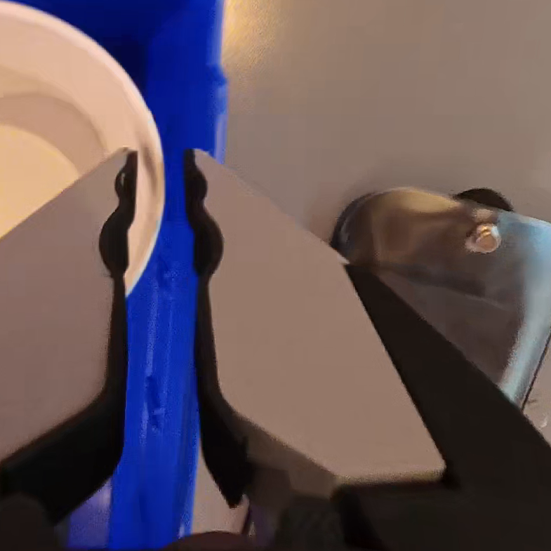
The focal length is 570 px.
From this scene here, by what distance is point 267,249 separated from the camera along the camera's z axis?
0.328 ft

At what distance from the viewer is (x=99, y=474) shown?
7.5 cm

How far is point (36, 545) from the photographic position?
0.184 feet

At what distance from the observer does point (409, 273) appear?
27.8cm

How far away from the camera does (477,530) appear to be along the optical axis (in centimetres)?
6.8
